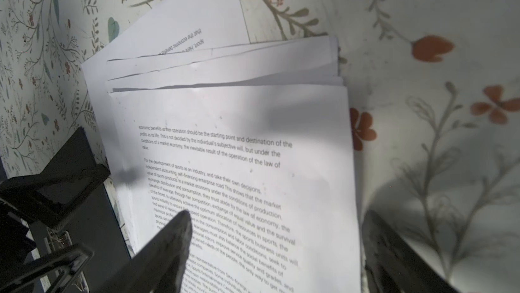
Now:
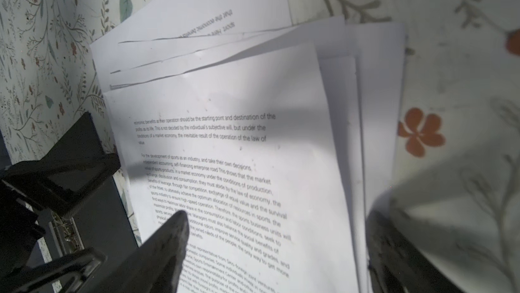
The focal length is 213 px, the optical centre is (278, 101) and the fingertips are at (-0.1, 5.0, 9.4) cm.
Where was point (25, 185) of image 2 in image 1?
[16, 199]
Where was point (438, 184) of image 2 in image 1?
[375, 173]
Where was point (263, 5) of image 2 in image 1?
[227, 25]
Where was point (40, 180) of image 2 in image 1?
[31, 194]
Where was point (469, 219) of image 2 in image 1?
[401, 202]
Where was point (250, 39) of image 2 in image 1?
[218, 54]
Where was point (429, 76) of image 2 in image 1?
[359, 81]
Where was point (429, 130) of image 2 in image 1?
[364, 127]
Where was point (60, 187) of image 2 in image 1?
[50, 201]
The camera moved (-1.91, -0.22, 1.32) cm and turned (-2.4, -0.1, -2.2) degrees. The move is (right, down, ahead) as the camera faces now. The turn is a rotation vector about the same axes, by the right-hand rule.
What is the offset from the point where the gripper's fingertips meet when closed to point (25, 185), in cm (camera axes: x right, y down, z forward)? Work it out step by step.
In image 1: (16, 199)
Lens distortion: small
Without the rotation = (16, 199) rotated by (2.4, 0.1, 2.2) degrees = (18, 178)
Shift in x = 18 − 25 = -7 px, too small to triangulate
Depth ≈ 18.7 cm
Right of the camera ≈ -22.2 cm
Down from the camera ≈ 6.9 cm
Offset = (right, down, depth) − fingertips = (-22.2, 6.9, 18.7) − (-0.1, 5.0, 9.4) = (-22.1, 1.9, 9.3) cm
Is that point where the fingertips would close? no
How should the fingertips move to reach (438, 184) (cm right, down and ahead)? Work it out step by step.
In image 1: (375, 173)
Lens distortion: small
Without the rotation = (375, 173) rotated by (2.4, 0.1, 2.2) degrees = (372, 167)
Shift in x = 372 − 438 = -66 px
Pixels from centre = 372 − 278 = 94 px
Depth = (focal length × move right − pixels from centre × move ahead) / shift = (213 × (-1.91) − 94 × 1.32) / (-66) = (-406.83 − 124.08) / (-66) = -530.91 / (-66) = 8.0 cm
Right of the camera ≈ 6.1 cm
Down from the camera ≈ 2.9 cm
Offset = (right, down, depth) − fingertips = (6.1, 2.9, 8.0) − (-0.1, 5.0, 9.4) = (6.2, -2.1, -1.4) cm
Is that point where the fingertips would close? no
